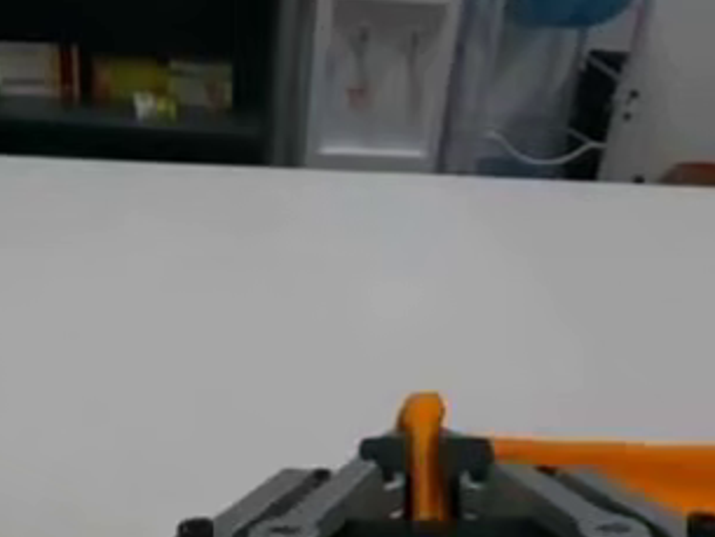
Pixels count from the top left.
<question>Which is nearer to us in this shot, the spot at pixel (109, 298) or the spot at pixel (247, 191)?</question>
<answer>the spot at pixel (109, 298)</answer>
<question>Which one is more distant from the lens: the spot at pixel (308, 434) or the spot at pixel (179, 242)?</question>
<answer>the spot at pixel (179, 242)</answer>
<question>I need to know which is nearer the camera, the spot at pixel (563, 242) or the spot at pixel (174, 69).</question>
<answer>the spot at pixel (563, 242)</answer>
<question>What's the camera's distance to the spot at pixel (629, 432)?</question>
<answer>38.7 centimetres</answer>
